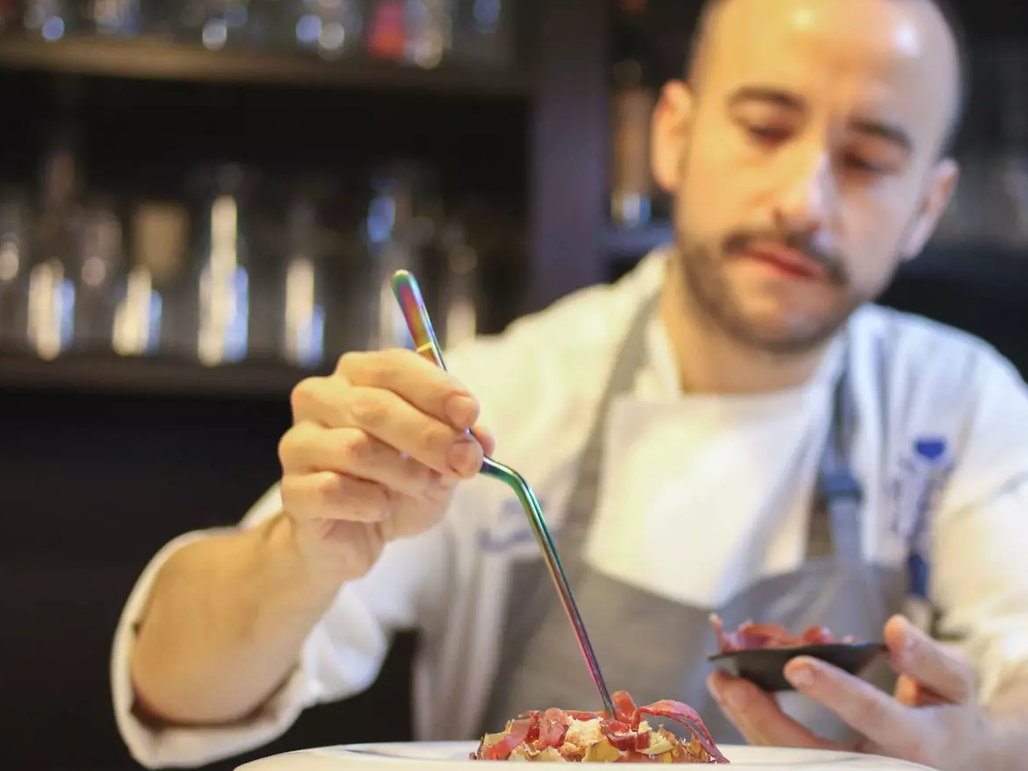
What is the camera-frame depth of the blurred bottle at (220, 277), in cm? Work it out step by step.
Edges: (225, 164), (223, 363)
Physical size across the line of sight ≈ 24.8 cm
Apparent size = √((225 − 223)² + (363 − 164)²) = 199 px
Focal length ≈ 1450 px
Distance from the camera = focal length × physical size / apparent size = 1450 × 24.8 / 199 = 180.7 cm
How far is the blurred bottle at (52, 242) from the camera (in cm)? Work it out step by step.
Edges: (61, 127), (46, 358)
Physical size across the line of sight ≈ 28.2 cm
Apparent size = √((61 − 46)² + (358 − 127)²) = 231 px
Distance from the camera = focal length × physical size / apparent size = 1450 × 28.2 / 231 = 177.0 cm
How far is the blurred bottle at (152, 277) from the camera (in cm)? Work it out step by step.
Edges: (166, 201), (136, 355)
Physical size across the line of sight ≈ 19.4 cm
Apparent size = √((166 − 136)² + (355 − 201)²) = 157 px
Distance from the camera = focal length × physical size / apparent size = 1450 × 19.4 / 157 = 179.2 cm
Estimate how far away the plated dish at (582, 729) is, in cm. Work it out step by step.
Edges: (471, 756), (724, 756)
Physical size across the line of sight ≈ 12.7 cm
Apparent size = 724 − 471 = 253 px
Distance from the camera = focal length × physical size / apparent size = 1450 × 12.7 / 253 = 72.8 cm
